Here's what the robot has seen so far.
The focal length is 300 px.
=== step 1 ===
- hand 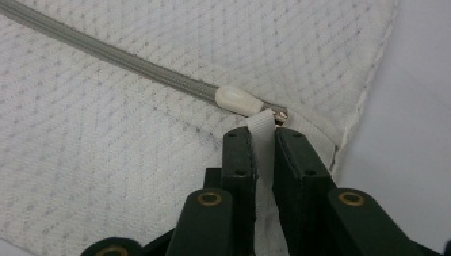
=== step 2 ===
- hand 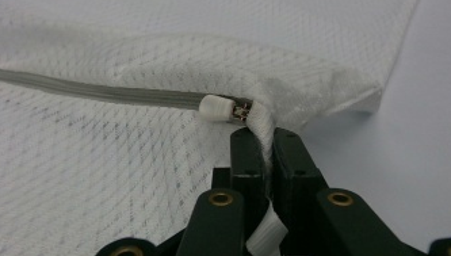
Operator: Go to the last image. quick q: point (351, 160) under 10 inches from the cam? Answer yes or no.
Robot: Yes
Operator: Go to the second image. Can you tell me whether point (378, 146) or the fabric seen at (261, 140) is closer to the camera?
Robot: The fabric seen at (261, 140)
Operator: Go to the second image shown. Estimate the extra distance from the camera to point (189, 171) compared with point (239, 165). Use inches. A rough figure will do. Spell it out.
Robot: Two inches
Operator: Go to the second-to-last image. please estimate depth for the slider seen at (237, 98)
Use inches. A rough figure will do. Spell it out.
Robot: Five inches
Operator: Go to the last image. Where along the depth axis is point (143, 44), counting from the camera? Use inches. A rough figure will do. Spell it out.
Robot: Six inches
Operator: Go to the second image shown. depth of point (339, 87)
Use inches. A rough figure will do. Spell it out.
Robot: Six inches
